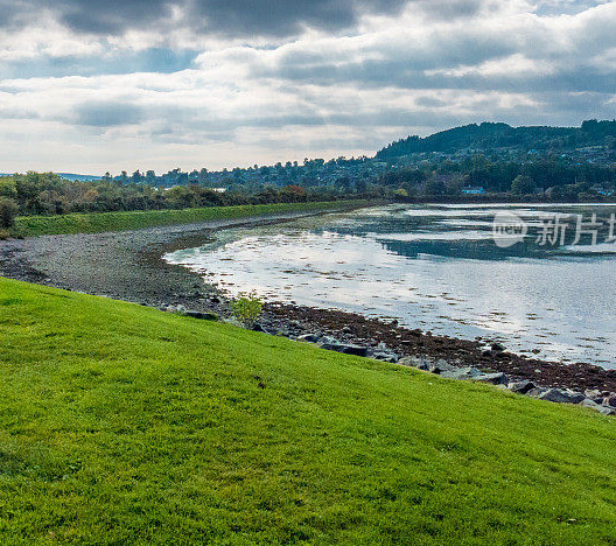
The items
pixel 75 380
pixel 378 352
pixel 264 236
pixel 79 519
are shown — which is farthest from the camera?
pixel 264 236

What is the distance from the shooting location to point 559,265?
46876 millimetres

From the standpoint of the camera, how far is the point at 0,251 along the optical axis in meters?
51.1

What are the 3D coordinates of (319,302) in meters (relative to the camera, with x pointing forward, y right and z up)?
(31.16, 0.57, -1.60)

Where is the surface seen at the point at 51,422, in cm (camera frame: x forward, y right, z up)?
(727, -330, -192)

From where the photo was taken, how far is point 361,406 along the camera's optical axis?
942 cm

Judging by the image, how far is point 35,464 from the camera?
634 centimetres

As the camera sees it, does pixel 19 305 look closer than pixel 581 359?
Yes

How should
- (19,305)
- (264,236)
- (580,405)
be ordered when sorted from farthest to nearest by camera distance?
1. (264,236)
2. (580,405)
3. (19,305)

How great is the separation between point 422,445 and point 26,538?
5.06 m

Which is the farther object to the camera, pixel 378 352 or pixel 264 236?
pixel 264 236

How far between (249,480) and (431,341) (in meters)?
17.9

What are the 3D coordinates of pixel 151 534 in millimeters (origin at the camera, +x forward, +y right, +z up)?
(5359, -1463, -2417)

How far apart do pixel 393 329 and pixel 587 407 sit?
425 inches

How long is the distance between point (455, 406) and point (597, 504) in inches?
160

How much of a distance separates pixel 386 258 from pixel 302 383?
1631 inches

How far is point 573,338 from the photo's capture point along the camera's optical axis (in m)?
25.2

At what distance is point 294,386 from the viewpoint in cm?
980

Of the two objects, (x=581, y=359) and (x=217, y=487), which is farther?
(x=581, y=359)

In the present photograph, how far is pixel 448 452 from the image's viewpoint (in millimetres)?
8003

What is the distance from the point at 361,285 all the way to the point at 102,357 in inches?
1098

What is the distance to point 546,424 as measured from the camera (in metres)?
11.2

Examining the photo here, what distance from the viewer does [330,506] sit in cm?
613
